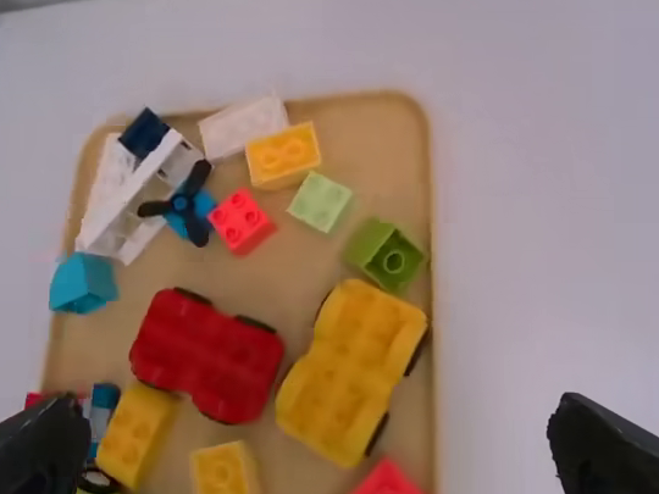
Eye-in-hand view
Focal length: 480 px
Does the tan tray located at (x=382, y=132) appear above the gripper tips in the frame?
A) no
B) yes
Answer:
B
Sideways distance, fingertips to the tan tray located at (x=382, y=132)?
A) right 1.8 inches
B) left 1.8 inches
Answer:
A
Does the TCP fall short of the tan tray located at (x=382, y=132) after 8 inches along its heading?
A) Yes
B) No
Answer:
A
